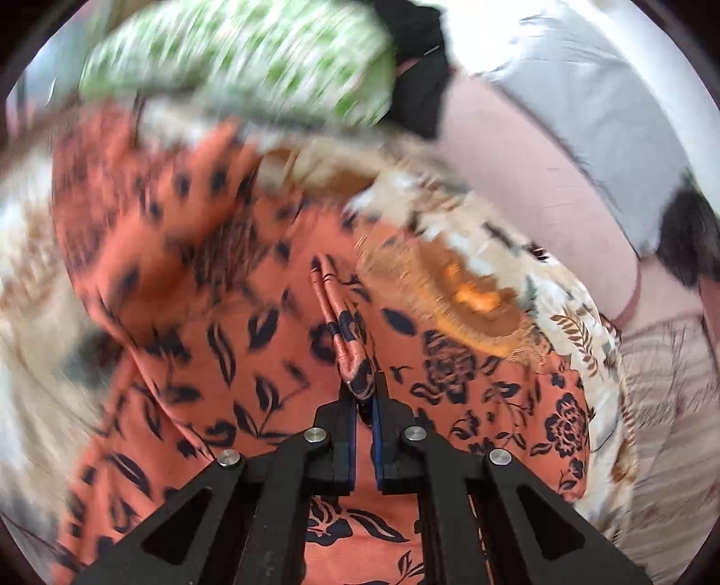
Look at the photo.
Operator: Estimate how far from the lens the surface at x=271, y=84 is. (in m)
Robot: 0.235 m
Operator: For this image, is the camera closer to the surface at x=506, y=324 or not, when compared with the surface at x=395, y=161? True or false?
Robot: True
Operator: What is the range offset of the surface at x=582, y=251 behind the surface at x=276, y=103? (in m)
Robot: 0.149 m
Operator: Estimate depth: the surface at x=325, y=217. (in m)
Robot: 0.243 m
